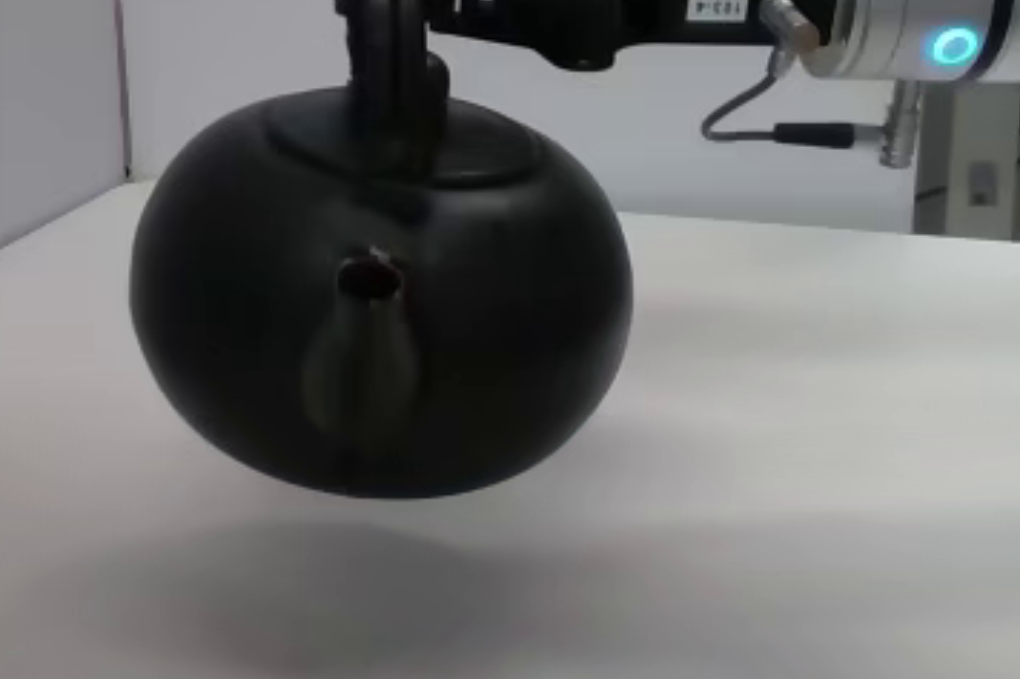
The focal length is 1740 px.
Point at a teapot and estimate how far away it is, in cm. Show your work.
Location: (385, 273)
Edge pixels: (143, 349), (516, 124)
Size in pixels = sqrt((516 - 143)**2 + (349 - 124)**2) = 436 px
True size ~ 10.6 cm
Distance = focal length * true size / size in pixels = 1740 * 10.6 / 436 = 42.3 cm
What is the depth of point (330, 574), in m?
0.50
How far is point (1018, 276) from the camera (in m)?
0.75
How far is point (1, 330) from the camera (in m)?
0.69
